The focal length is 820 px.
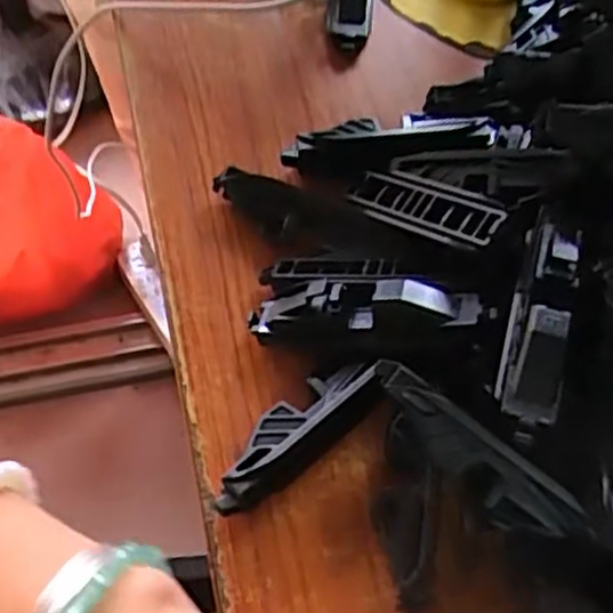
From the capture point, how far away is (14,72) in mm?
1089

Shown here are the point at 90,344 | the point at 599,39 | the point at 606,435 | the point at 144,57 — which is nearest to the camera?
the point at 606,435

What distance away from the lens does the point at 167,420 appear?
3.056 ft

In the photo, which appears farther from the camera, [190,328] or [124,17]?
[124,17]

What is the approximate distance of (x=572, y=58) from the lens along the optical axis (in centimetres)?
28.9

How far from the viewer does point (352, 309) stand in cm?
27.3

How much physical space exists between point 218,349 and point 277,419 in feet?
0.130

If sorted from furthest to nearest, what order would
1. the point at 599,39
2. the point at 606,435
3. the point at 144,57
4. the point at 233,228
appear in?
the point at 144,57 → the point at 233,228 → the point at 599,39 → the point at 606,435

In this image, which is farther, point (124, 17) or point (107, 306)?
point (107, 306)

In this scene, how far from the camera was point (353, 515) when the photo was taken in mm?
263

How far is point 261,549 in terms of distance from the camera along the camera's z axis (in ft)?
0.847

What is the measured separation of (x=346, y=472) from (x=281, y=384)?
3.7cm

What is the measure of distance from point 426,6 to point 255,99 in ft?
0.310

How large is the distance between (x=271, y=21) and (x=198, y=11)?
33 millimetres

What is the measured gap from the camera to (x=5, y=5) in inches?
45.06

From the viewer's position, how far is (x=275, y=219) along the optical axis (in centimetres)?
30.5

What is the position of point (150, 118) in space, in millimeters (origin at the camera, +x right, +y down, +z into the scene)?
(-63, -76, 335)

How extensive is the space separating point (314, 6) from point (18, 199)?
511 millimetres

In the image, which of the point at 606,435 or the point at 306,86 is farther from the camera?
the point at 306,86

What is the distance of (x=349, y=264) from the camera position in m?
0.290

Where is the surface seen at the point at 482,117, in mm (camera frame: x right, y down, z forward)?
(69, -74, 326)

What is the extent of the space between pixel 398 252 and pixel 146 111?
0.417ft

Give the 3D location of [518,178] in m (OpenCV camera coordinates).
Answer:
(0.073, -0.044, 0.286)
